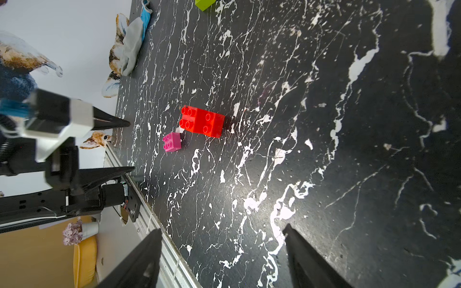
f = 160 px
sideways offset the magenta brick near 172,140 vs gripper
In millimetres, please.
108 millimetres to the left
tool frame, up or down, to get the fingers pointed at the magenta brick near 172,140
down
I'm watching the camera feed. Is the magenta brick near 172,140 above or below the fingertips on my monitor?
above
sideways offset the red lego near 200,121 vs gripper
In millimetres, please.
35 millimetres to the left
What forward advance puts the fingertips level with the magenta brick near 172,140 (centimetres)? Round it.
23 centimetres
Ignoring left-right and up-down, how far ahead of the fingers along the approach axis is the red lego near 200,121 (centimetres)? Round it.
15 centimetres
